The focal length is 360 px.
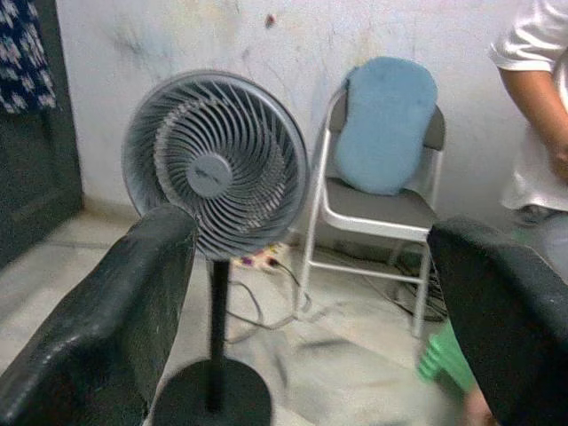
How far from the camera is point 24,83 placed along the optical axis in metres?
1.041

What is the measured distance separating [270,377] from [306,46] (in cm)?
104.2

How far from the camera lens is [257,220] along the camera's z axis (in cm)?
51.1

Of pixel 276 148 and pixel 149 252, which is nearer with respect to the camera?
pixel 149 252

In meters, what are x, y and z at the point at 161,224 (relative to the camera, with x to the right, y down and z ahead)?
(-0.027, 0.003, 0.081)

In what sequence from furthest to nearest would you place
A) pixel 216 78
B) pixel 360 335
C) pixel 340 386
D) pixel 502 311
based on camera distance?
pixel 360 335, pixel 340 386, pixel 216 78, pixel 502 311

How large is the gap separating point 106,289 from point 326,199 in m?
1.082

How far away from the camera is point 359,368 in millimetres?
1021

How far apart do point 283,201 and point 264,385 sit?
618mm

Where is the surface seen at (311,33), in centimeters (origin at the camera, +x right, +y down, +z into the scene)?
(9.6, -59.5, 120.6)

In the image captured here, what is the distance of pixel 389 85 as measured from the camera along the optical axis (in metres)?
1.175

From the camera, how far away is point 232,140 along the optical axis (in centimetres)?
48.4

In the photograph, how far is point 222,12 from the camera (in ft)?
3.938

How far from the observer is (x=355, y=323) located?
1.172 metres

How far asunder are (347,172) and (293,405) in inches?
28.32

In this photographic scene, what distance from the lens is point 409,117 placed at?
3.873 feet

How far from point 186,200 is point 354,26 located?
97.3cm

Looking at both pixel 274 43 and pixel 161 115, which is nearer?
pixel 161 115

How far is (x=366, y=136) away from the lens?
119.6 centimetres

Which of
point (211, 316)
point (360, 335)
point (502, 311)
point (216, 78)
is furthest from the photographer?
point (360, 335)

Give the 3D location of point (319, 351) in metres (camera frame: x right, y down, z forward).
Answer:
(0.107, 0.409, 1.056)

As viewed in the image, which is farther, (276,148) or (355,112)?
(355,112)

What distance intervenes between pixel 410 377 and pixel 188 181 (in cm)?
87.8
